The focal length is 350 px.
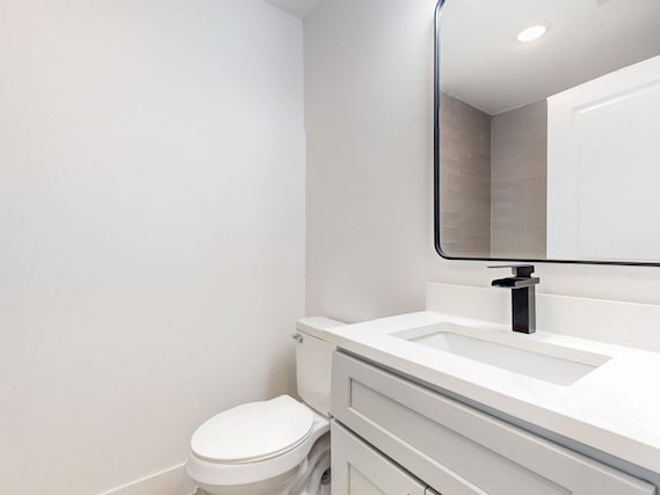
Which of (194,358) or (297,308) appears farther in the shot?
(297,308)

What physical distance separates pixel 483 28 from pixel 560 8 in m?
0.22

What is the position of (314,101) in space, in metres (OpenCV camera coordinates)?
(-0.08, -0.75, 1.76)

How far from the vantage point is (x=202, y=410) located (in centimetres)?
153

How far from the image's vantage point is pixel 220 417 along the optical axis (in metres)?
1.25

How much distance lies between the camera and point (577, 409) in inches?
19.0

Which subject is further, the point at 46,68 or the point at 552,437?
the point at 46,68

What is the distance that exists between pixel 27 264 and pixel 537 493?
1.52m

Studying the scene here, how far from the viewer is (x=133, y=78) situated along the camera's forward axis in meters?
1.35

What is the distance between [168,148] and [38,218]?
1.72 feet

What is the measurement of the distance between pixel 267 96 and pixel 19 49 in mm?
938

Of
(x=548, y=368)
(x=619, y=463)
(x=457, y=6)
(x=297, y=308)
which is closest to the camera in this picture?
(x=619, y=463)

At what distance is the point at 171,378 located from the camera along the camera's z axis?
4.76 ft

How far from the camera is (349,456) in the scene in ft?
2.79

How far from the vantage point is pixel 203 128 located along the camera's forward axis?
1522 millimetres

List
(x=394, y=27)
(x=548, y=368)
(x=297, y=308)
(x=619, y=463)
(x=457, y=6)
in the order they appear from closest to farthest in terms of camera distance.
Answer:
(x=619, y=463) → (x=548, y=368) → (x=457, y=6) → (x=394, y=27) → (x=297, y=308)

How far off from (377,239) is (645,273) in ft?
2.68

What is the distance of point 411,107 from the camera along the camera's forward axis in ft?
4.21

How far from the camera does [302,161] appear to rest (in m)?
1.84

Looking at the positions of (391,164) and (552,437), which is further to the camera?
(391,164)

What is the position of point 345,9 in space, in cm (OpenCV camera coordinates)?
(7, -107, 156)

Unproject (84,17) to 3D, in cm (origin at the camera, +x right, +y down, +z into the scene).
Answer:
(-91, -85, 125)

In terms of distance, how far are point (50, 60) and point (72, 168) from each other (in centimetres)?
38
